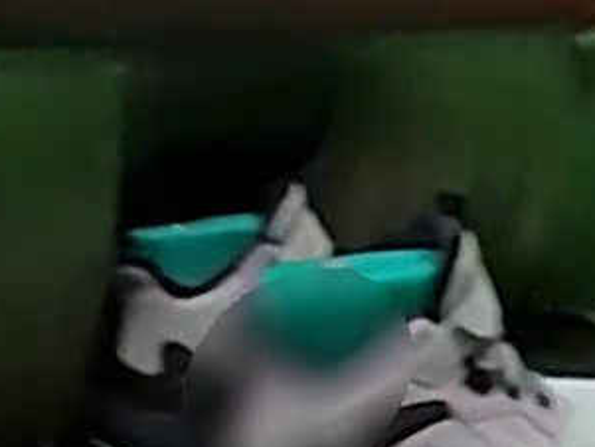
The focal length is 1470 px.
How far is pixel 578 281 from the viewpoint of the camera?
3.133 feet

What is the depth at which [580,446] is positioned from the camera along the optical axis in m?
0.726

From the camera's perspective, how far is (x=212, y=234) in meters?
0.764

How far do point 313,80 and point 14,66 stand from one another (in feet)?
0.538

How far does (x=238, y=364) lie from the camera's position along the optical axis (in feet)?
2.386

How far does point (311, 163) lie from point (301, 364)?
12.2cm

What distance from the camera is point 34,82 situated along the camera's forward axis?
646 mm

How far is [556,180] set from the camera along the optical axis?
35.81 inches

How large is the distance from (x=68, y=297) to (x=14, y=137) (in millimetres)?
96

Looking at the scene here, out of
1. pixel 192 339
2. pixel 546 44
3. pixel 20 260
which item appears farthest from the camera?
pixel 546 44

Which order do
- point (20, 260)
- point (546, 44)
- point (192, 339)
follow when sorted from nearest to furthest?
point (20, 260)
point (192, 339)
point (546, 44)

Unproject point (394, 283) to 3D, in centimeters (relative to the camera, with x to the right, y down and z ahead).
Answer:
(4.5, 2.8, 68.7)

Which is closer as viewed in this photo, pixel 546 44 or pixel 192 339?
pixel 192 339

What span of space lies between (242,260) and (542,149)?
0.223 meters

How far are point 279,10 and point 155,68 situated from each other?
78 mm

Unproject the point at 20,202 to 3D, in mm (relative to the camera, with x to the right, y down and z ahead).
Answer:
(-121, -9, 661)

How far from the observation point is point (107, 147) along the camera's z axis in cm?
67.7

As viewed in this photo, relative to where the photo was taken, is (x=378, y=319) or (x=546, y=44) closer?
(x=378, y=319)

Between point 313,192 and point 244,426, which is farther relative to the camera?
point 313,192

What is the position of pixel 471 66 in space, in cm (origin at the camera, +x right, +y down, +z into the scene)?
(9.7, -8.8, 81.7)

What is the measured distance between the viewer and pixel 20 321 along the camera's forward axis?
692mm

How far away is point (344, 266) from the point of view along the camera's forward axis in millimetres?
698

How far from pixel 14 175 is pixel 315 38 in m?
0.166
